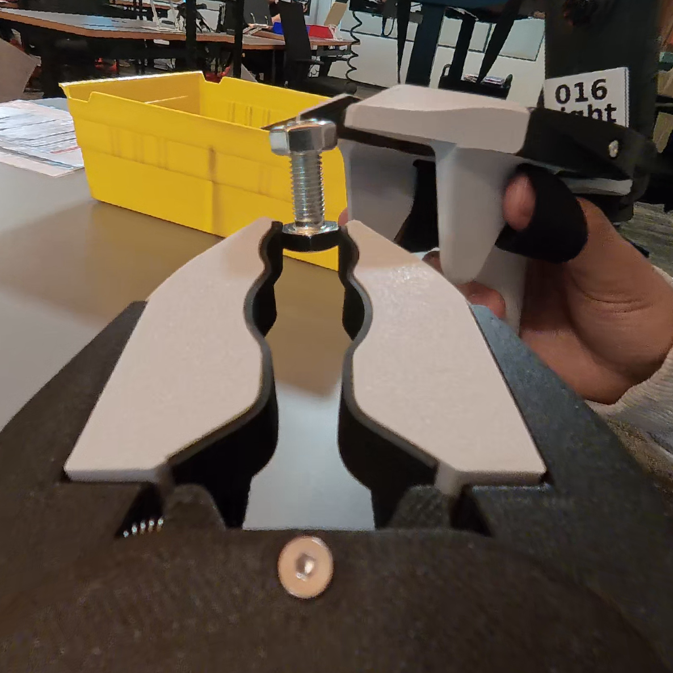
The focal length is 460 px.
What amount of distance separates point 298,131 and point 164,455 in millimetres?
88

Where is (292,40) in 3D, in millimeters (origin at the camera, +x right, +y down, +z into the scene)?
(-350, -2287, 3133)

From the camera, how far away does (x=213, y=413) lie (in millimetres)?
74

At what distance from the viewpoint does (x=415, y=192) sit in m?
0.19

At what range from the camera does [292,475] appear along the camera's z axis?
217 mm

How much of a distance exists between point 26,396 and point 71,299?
8.5cm

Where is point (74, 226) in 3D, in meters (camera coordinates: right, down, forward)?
(-0.222, -0.095, 0.362)

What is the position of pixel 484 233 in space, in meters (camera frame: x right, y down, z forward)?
(0.050, -0.037, 0.156)

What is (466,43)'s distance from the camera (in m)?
2.20

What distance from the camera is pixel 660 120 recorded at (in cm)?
227.7

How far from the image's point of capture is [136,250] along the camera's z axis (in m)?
0.34

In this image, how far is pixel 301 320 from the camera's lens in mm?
308

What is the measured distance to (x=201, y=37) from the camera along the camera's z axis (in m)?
2.33

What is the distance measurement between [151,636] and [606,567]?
0.05m

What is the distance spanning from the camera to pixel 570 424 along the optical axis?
0.247ft
